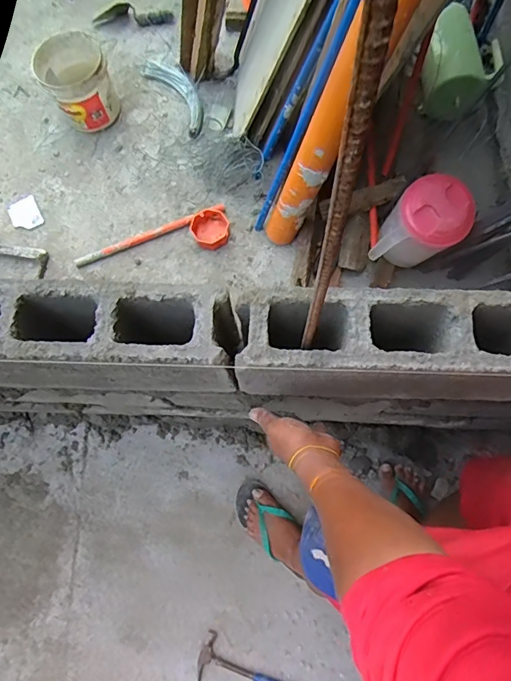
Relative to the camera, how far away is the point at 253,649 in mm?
1049

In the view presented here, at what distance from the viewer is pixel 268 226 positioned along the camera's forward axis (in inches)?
50.60

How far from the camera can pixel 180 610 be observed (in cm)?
107.3

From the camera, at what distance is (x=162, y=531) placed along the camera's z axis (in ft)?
3.67

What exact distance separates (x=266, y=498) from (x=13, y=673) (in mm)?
708

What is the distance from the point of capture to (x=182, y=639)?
41.73 inches

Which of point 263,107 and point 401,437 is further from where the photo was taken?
point 263,107

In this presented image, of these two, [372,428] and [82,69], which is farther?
[82,69]

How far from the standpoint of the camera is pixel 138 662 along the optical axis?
1061 mm

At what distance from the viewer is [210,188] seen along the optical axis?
136.3cm

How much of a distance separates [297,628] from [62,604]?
56.7 centimetres

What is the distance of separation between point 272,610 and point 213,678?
0.20 metres

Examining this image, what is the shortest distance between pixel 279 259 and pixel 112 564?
914 mm

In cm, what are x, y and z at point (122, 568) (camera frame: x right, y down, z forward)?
(-32.7, 55.8, 109.8)

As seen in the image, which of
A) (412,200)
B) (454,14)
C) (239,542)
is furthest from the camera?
(454,14)

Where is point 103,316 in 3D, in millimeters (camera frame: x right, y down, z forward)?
(-174, -28, 514)

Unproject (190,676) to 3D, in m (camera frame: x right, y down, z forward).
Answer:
(-0.151, 0.782, 1.044)

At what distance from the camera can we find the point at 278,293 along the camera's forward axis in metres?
0.51

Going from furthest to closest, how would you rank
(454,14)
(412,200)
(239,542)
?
(454,14)
(239,542)
(412,200)

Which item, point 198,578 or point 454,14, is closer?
point 198,578

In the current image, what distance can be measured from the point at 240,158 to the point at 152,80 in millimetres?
506

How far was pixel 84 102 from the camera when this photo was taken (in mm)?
1347

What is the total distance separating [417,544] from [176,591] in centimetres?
92.2
